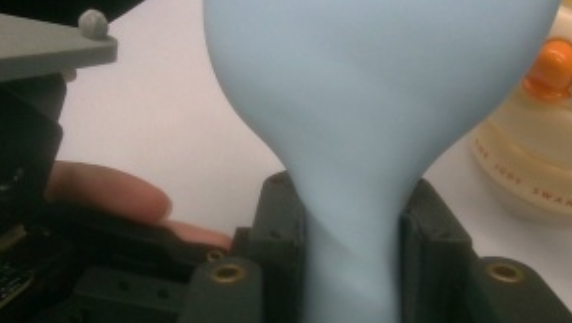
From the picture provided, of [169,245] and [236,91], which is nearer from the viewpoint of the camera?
[236,91]

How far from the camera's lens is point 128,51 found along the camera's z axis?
0.374 metres

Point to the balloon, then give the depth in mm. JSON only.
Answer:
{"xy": [381, 59], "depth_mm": 74}

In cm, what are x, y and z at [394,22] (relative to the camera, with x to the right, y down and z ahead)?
(1.9, -2.4, 7.2)

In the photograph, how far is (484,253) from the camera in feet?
0.638

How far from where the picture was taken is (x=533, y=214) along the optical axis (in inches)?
7.95

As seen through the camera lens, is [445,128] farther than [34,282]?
No

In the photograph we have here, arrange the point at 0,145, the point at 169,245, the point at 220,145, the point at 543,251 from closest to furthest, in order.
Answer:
the point at 0,145, the point at 169,245, the point at 543,251, the point at 220,145

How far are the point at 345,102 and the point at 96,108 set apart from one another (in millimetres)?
300

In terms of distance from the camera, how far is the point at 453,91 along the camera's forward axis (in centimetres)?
7.6

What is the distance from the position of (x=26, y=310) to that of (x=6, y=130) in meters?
0.042

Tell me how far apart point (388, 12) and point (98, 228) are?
0.314 ft

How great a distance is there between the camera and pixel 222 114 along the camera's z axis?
30.0 cm

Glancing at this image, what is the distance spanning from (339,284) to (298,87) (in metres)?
0.038

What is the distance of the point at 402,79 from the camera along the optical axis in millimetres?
75

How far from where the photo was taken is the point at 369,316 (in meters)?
0.079

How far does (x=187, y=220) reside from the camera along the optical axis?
0.248 metres

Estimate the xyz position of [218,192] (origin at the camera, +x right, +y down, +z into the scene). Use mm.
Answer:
(-40, 19, 256)
